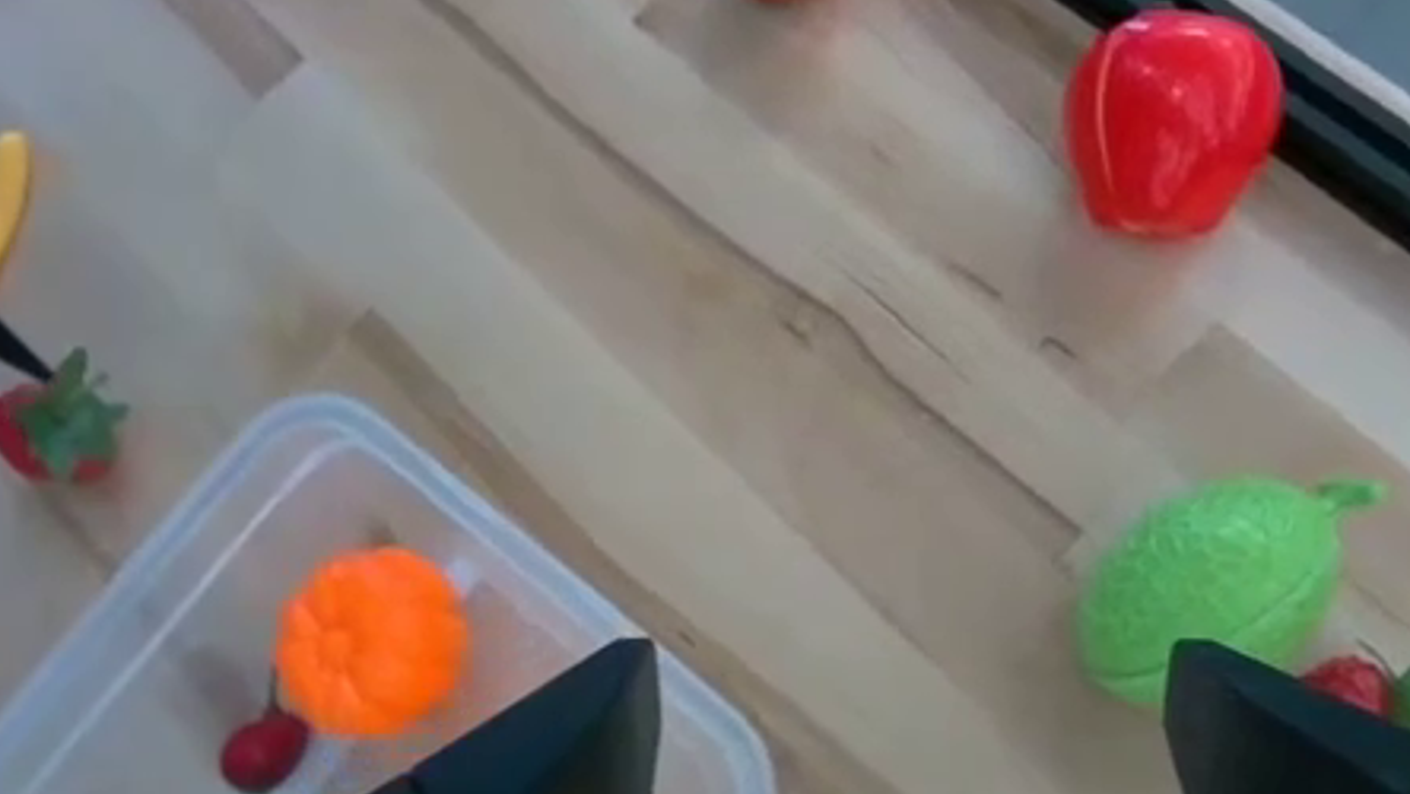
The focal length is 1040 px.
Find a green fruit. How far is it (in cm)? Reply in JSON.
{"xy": [1201, 585], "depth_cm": 25.0}
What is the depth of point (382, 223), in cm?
35.2
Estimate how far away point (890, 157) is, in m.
0.33
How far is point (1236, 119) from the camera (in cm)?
27.2
